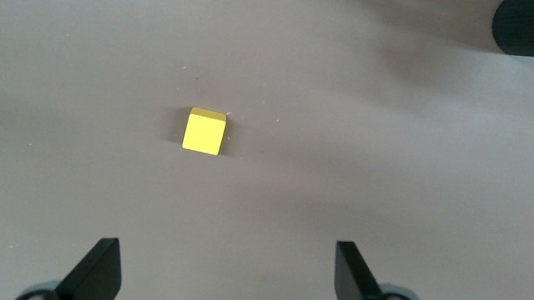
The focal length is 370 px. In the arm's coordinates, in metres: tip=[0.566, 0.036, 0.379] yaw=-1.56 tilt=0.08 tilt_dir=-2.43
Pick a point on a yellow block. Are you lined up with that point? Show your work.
Yellow block: at (206, 126)
Where the gripper would land: (231, 110)
Error right in the image ~ -0.034 m
Error up in the image ~ -0.013 m
Image right, in the arm's axes = (cos(yaw), sin(yaw)) = (cos(-1.56), sin(-1.56)) = (0.011, -1.000)
Image up, in the arm's axes = (-sin(yaw), cos(yaw)) = (1.000, 0.011)
Move = error right * image right + error up * image up = -0.034 * (0.011, -1.000) + (-0.013) * (1.000, 0.011) = (-0.013, 0.034) m
Target = tip + move = (0.566, 0.036) + (-0.013, 0.034) = (0.553, 0.070) m
Length of the move = sqrt((-0.013)**2 + 0.034**2) = 0.036 m
Lined up (within 0.02 m)? 0.036 >= 0.02, so no
